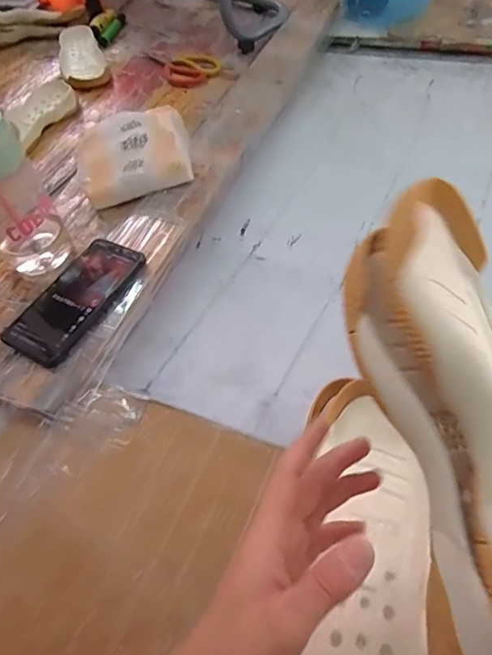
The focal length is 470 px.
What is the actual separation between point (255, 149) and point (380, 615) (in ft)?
2.17

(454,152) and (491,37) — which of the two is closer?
(454,152)

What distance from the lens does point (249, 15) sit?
38.69 inches

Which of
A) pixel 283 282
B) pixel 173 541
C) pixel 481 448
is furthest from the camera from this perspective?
pixel 283 282

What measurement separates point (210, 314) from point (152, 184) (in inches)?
7.93

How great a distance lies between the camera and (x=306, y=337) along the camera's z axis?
21.23 inches

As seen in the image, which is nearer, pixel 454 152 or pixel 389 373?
pixel 389 373

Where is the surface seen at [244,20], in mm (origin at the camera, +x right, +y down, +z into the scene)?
(-2, -652, 979)

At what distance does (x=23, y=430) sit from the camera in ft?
1.55

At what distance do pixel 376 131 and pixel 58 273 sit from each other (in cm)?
53.3

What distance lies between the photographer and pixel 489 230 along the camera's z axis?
23.86 inches

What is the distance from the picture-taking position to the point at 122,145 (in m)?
0.62

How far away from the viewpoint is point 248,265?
62.8 cm

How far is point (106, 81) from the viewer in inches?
34.96

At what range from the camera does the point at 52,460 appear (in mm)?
453

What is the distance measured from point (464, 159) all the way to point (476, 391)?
601 millimetres

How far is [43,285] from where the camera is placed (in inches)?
23.02

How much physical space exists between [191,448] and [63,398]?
0.14m

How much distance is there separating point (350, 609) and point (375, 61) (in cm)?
93.9

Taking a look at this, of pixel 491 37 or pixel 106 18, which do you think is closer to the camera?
pixel 491 37

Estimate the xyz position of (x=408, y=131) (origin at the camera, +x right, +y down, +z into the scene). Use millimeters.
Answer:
(259, -312, 734)

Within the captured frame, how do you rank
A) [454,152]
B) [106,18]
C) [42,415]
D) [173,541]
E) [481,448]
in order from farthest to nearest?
1. [106,18]
2. [454,152]
3. [42,415]
4. [173,541]
5. [481,448]

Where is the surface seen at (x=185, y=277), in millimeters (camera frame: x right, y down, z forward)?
(-81, -67, 628)
